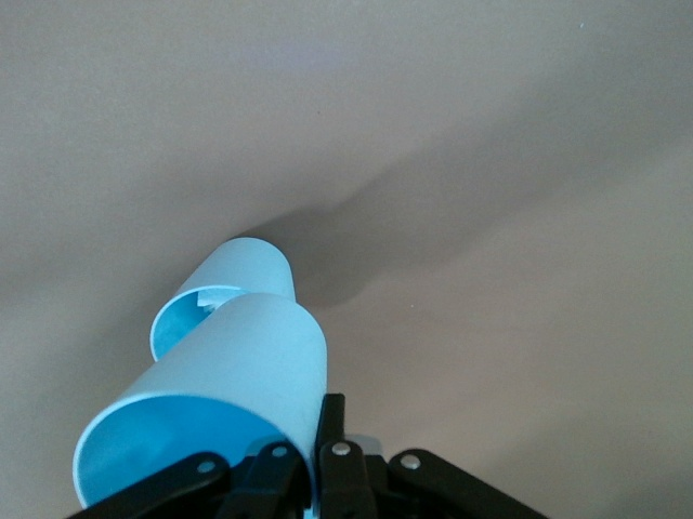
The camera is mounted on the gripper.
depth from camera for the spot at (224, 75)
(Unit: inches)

approximately 8.9 inches

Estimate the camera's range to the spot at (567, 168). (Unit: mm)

approximately 260 millimeters

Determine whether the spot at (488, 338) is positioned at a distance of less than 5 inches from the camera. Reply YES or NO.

NO

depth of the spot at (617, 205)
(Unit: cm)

approximately 27.3 centimeters

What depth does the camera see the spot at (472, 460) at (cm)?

approximately 36.8 centimeters

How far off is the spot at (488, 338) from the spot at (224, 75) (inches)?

approximately 9.9 inches

